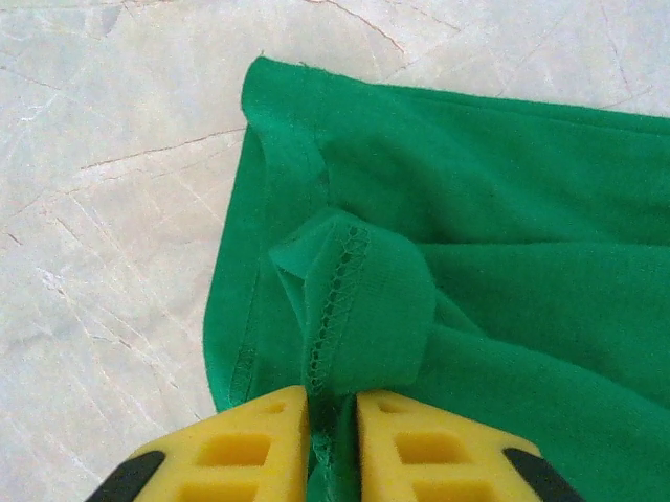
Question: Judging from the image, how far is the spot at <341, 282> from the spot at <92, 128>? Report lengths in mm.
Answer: 118mm

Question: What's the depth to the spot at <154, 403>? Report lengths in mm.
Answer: 151mm

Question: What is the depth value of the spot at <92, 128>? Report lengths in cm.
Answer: 14.4cm

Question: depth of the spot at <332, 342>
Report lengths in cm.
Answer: 8.0cm

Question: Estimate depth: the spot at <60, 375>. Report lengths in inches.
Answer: 6.2in

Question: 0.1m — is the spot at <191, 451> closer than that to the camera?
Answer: Yes

